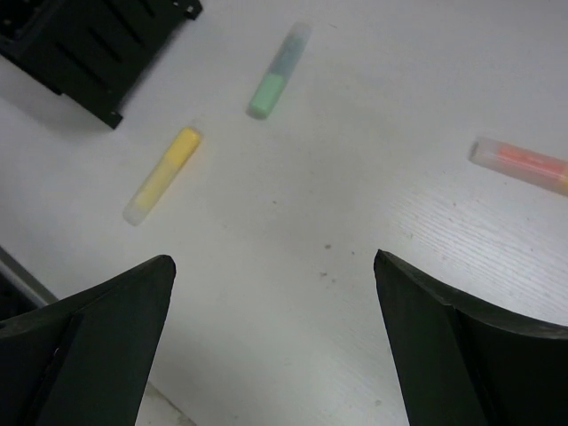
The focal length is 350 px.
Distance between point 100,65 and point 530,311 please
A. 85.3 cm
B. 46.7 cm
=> B. 46.7 cm
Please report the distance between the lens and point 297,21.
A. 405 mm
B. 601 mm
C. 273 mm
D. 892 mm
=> A. 405 mm
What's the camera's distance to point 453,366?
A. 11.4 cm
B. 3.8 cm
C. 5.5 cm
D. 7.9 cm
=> D. 7.9 cm
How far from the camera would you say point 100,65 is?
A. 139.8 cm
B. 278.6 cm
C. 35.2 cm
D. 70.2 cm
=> C. 35.2 cm
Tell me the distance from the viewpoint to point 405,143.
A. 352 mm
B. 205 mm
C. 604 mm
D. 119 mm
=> A. 352 mm
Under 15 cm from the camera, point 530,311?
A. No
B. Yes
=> A. No
